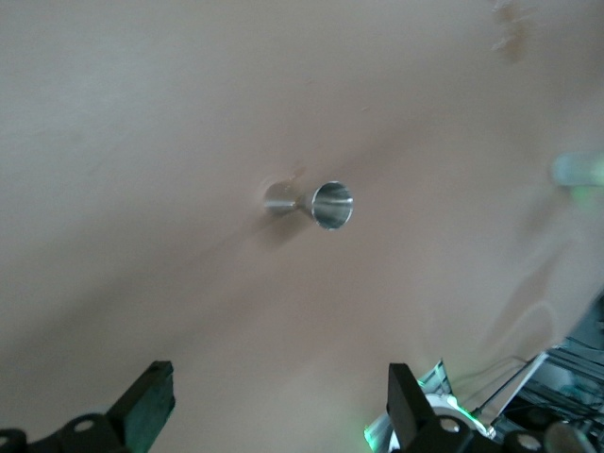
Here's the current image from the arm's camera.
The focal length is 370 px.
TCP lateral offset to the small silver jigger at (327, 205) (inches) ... right 1.4
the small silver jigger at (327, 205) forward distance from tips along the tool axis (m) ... 0.235
